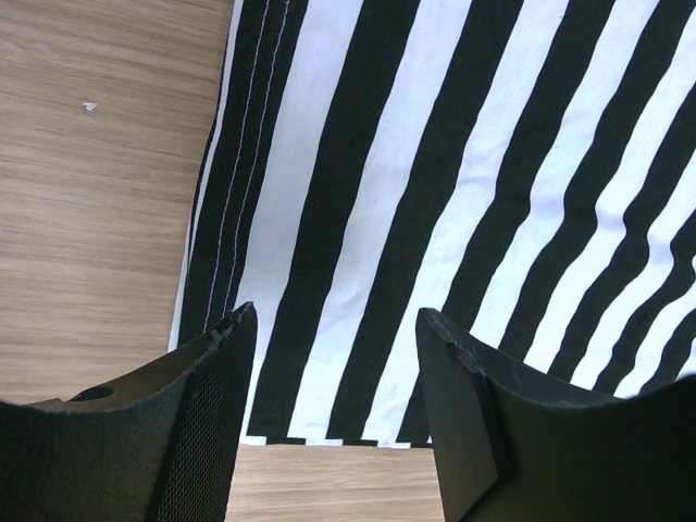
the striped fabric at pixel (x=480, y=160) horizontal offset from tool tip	Right by 6 centimeters.
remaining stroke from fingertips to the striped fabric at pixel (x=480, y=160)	6 centimeters.
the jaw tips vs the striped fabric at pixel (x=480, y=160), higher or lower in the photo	Lower.
